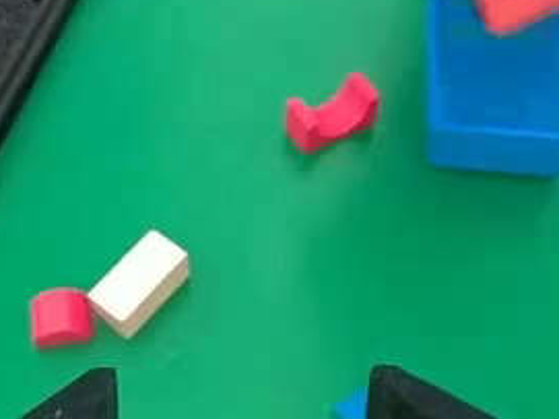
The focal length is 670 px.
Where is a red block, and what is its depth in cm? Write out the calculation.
Pixel: (60, 310)
Endpoints: (31, 321), (92, 312)
Span in pixels = √((92 − 31)² + (321 − 312)²) = 62 px
Actual span ≈ 3.8 cm
Distance = focal length × actual span ÷ span in pixels = 670 × 3.8 ÷ 62 = 41.1 cm
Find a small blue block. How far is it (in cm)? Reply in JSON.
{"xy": [349, 409], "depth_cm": 38.7}
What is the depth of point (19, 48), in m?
0.529
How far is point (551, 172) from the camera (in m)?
0.449
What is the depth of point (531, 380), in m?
0.395
